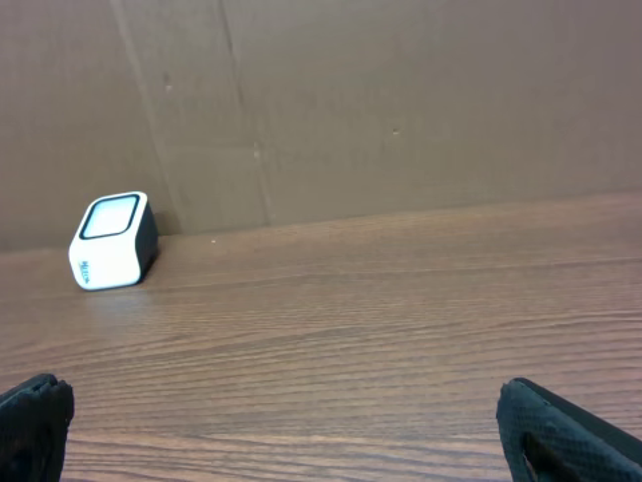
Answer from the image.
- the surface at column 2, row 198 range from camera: 69.7 cm
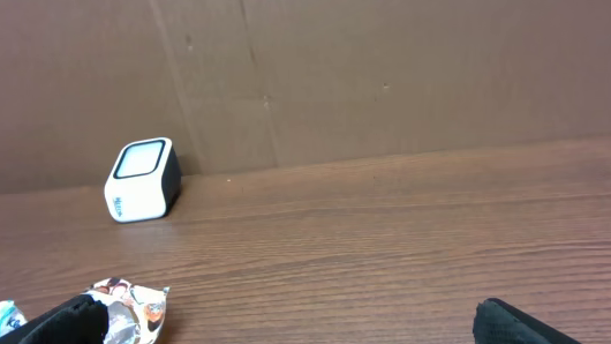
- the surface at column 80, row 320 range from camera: 8.4 cm
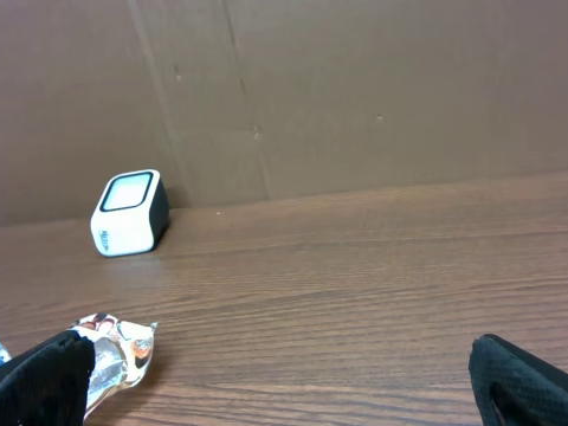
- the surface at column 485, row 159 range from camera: 56.0 cm
